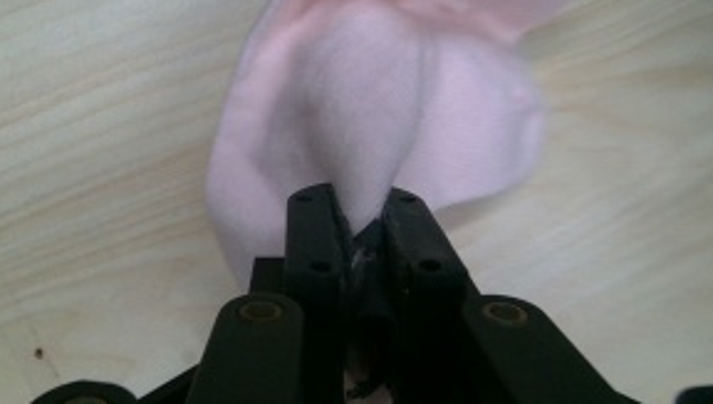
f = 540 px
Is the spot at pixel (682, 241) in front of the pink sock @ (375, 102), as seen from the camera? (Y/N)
N
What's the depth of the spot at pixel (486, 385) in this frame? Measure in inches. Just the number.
2.6
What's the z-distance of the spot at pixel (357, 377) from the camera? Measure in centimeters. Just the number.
9.0
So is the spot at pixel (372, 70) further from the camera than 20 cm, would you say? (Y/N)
N
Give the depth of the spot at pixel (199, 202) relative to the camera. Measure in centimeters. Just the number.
15.9
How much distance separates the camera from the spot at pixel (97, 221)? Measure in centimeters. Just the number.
15.5
